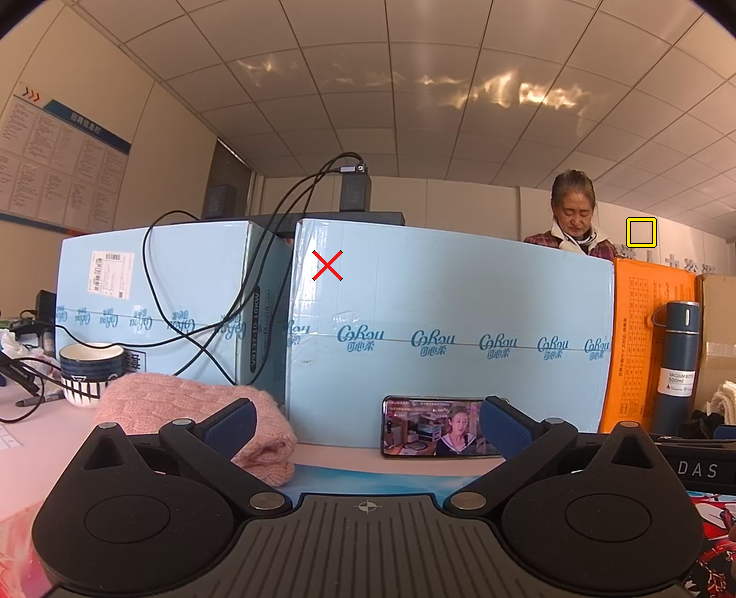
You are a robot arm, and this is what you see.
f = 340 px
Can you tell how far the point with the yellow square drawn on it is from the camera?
361 centimeters
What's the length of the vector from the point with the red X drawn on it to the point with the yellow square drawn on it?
515 centimeters
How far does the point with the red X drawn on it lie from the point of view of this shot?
40 centimeters
